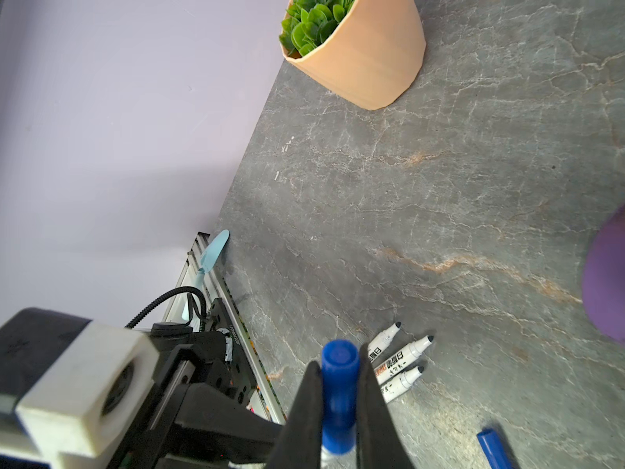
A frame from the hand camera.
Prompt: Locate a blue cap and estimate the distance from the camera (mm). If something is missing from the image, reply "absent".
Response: (339, 390), 83 mm

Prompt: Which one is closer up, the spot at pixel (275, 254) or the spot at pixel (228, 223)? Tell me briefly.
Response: the spot at pixel (275, 254)

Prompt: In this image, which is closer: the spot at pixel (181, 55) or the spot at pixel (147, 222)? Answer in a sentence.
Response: The spot at pixel (181, 55) is closer to the camera.

